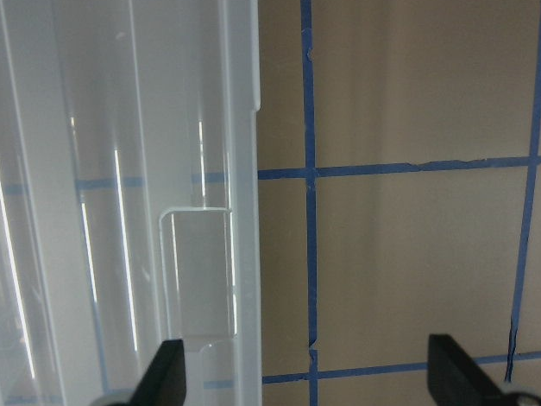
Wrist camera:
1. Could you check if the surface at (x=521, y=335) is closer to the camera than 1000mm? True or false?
True
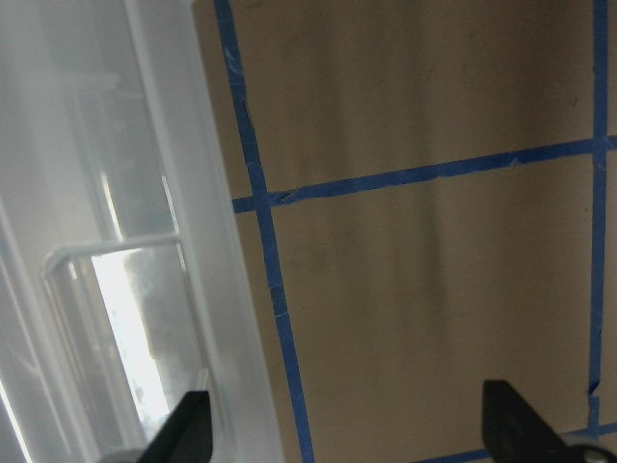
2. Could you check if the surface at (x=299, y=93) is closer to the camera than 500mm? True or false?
True
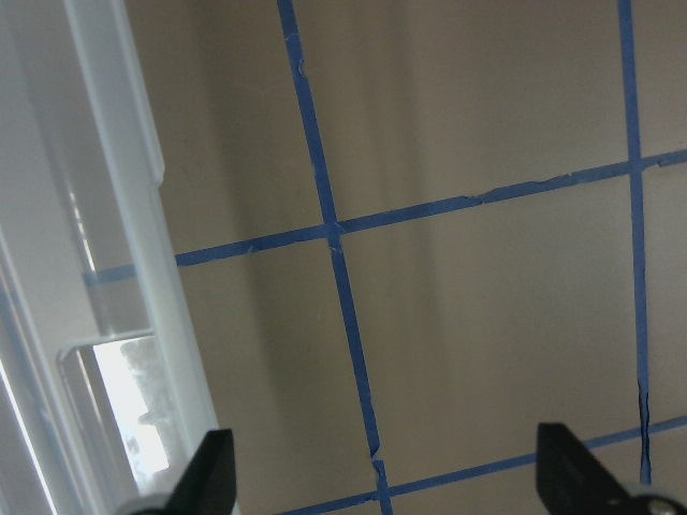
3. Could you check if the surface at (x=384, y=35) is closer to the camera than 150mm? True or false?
False
